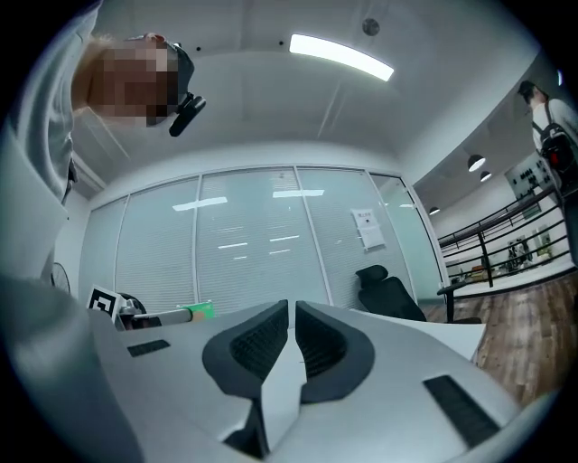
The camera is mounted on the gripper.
[INFO] dist pixel [391, 170] to pixel [391, 132] (meters): 1.15
[INFO] sensor-to-pixel [399, 129] distance (meters): 2.05
[INFO] pixel [396, 292] depth (meters): 1.04
[INFO] pixel [289, 249] vs pixel [391, 170] farther: pixel [391, 170]
[INFO] pixel [236, 146]/pixel [391, 132] farther from lens: pixel [391, 132]
[INFO] depth at pixel [401, 311] (meters): 0.90
